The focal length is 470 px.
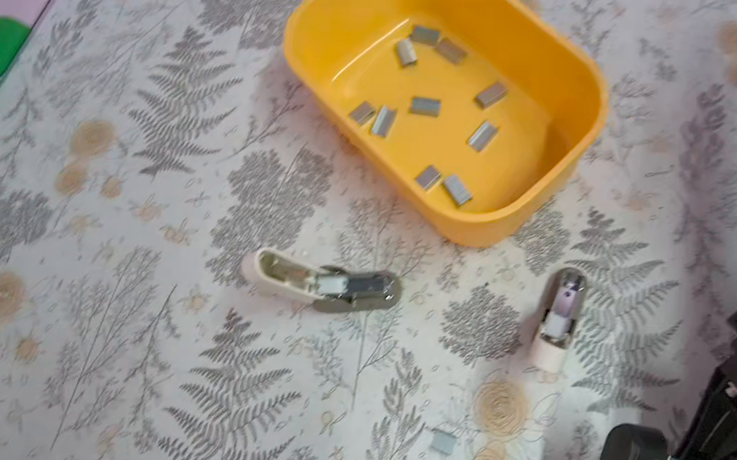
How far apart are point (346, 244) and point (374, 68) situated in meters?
0.165

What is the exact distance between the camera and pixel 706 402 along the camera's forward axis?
242mm

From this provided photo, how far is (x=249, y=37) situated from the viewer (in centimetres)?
52.6

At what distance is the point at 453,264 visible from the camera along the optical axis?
0.375 metres

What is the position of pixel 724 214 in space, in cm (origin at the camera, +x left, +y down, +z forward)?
(-28.8, -1.5, 34.1)

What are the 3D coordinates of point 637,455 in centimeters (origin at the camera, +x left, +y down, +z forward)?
(-14.1, 11.1, 21.5)

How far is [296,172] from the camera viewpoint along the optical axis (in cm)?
44.5

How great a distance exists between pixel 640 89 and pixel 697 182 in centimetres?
9.8

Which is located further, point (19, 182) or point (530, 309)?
point (19, 182)

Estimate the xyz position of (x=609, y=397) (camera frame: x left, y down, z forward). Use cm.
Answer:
(-17.2, 11.2, 30.2)

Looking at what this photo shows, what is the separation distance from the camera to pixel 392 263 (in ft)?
1.271

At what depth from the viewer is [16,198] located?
495 mm

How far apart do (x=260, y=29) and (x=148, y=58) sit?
10.9 centimetres

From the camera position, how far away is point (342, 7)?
0.449m

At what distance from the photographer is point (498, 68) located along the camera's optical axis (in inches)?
17.29

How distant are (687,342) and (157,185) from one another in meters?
0.456

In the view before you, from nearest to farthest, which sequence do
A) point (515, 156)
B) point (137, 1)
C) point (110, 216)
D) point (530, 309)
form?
point (530, 309) → point (515, 156) → point (110, 216) → point (137, 1)

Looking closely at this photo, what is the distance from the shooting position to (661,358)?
0.304 metres

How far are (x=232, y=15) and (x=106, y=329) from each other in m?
0.305

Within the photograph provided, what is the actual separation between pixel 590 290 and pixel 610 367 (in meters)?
0.058

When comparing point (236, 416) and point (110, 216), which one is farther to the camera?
point (110, 216)

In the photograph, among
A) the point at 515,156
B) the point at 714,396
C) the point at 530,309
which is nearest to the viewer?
the point at 714,396
